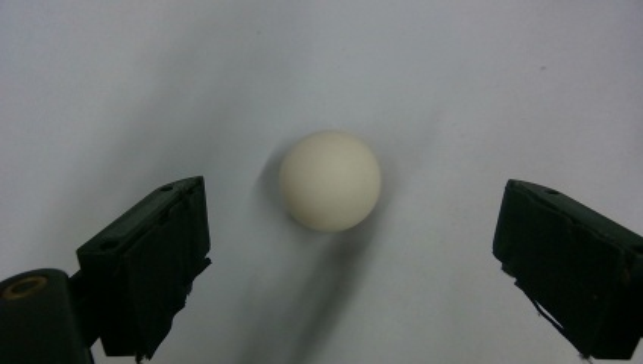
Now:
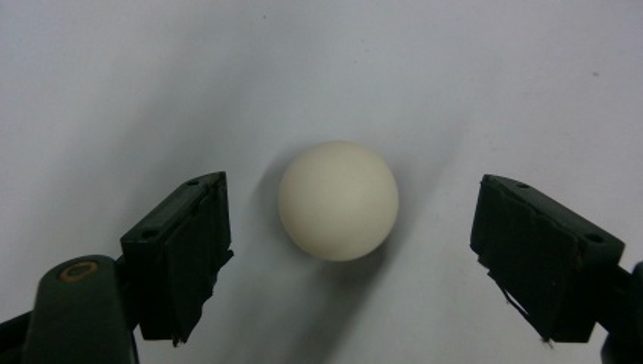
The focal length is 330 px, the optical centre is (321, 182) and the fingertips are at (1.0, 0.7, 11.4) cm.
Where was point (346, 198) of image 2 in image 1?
[335, 186]
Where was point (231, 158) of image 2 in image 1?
[234, 151]
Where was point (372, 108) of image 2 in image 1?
[357, 104]
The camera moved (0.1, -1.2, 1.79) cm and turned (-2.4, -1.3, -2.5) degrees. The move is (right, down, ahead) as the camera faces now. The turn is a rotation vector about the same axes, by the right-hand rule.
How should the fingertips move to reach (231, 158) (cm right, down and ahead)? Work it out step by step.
In image 1: (234, 151)
Lens distortion: small
Corrected for the turn = (234, 151) rotated by (2.4, 1.3, 2.5) degrees = (243, 134)
Disparity in y = 134 - 158 = -24 px
Pixels from centre = 134 - 182 = -48 px
Depth = (focal length * move down - pixels from centre * move ahead) / disparity = (330 * (-1.2) - (-48) * 1.79) / (-24) = (-396 - (-85.92)) / (-24) = -310.08 / (-24) = 12.9 cm
Right of the camera = (x - centre x) * depth / focal length = (231 - 321) * 12.9 / 330 = -3.5 cm
Down from the camera = (y - centre y) * depth / focal length = (158 - 182) * 12.9 / 330 = -0.9 cm
From the fingertips = (right, down, depth) - fingertips = (-3.5, -0.9, 12.9) - (1.0, 0.7, 11.4) = (-4.5, -1.6, 1.5) cm
Would closing now pinch that exact spot? no
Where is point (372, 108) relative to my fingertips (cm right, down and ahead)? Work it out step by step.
In image 1: (357, 104)
Lens distortion: small
Corrected for the turn = (357, 104) rotated by (2.4, 1.3, 2.5) degrees = (369, 91)
Disparity in y = 91 - 108 = -17 px
Pixels from centre = 91 - 182 = -91 px
Depth = (focal length * move down - pixels from centre * move ahead) / disparity = (330 * (-1.2) - (-91) * 1.79) / (-17) = (-396 - (-162.89)) / (-17) = -233.11 / (-17) = 13.7 cm
Right of the camera = (x - centre x) * depth / focal length = (372 - 321) * 13.7 / 330 = 2.1 cm
Down from the camera = (y - centre y) * depth / focal length = (108 - 182) * 13.7 / 330 = -3.1 cm
From the fingertips = (right, down, depth) - fingertips = (2.1, -3.1, 13.7) - (1.0, 0.7, 11.4) = (1.1, -3.8, 2.3) cm
Would closing now pinch that exact spot? no
